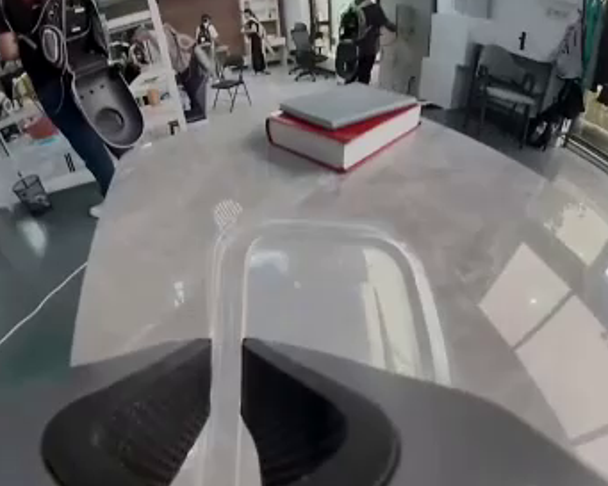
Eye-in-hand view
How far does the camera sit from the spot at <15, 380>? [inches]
About 26.7 inches from the camera.
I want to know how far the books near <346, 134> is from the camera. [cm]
Estimated at 37.3 centimetres.
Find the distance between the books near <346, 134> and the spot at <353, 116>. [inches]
I'd say 1.8 inches.
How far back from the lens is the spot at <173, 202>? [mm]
Its depth is about 342 millimetres.
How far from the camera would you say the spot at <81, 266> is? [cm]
Looks like 115.5 centimetres.
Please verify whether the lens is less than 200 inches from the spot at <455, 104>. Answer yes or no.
Yes.
